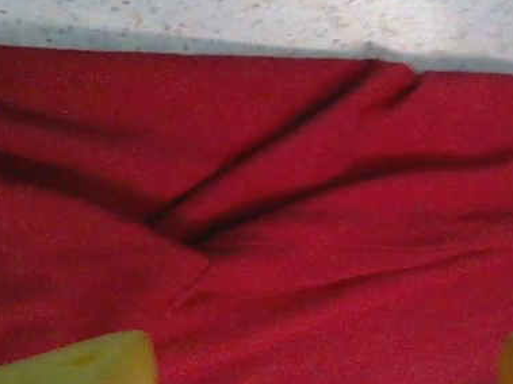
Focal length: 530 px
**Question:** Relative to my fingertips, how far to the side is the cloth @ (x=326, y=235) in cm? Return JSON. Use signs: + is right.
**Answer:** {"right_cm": 0.1}

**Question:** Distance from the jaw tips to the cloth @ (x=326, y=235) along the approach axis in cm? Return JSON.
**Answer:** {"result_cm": 14.5}

